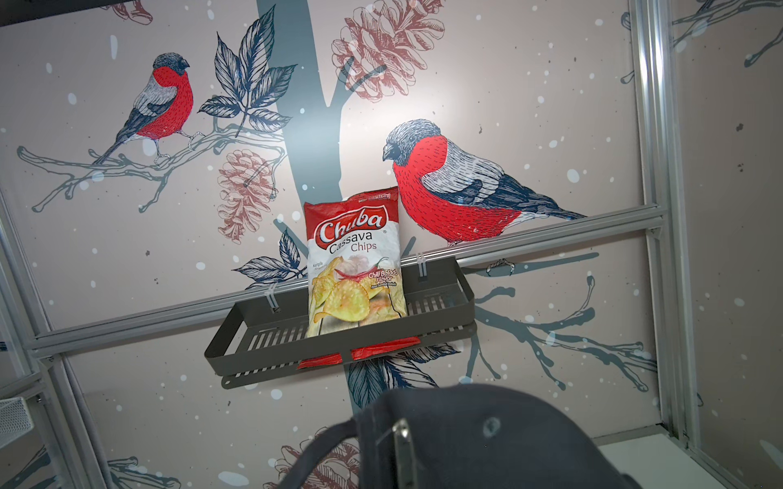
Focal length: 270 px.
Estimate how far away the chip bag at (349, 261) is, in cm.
47.3
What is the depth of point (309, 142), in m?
0.526
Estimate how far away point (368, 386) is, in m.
0.597
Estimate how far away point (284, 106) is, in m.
0.515
